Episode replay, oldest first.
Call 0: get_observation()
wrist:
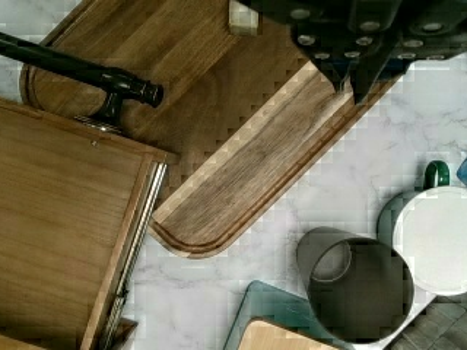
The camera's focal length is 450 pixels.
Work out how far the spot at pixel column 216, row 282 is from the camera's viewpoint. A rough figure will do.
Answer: About 54 centimeters
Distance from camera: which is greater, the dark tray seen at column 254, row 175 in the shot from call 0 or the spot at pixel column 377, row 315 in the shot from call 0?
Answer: The dark tray seen at column 254, row 175 in the shot from call 0
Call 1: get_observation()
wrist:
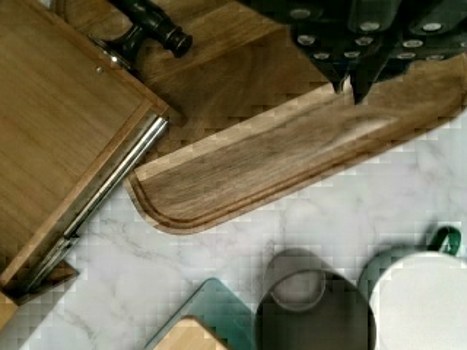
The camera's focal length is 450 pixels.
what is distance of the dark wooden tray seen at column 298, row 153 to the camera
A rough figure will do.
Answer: About 48 centimeters
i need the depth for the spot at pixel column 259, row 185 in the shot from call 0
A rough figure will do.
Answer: About 53 centimeters
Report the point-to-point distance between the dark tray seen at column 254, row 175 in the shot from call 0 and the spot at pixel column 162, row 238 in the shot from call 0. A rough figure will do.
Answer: About 13 centimeters
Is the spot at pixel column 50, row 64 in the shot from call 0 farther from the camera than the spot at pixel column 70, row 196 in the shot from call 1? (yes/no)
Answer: Yes
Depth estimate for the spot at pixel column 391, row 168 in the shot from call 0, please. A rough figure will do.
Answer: About 54 centimeters
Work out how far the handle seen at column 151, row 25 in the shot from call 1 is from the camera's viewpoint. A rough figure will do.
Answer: About 41 centimeters
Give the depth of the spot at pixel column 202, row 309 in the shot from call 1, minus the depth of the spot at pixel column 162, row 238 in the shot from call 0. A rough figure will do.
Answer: -12 centimeters
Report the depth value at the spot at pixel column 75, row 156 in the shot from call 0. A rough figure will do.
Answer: About 51 centimeters
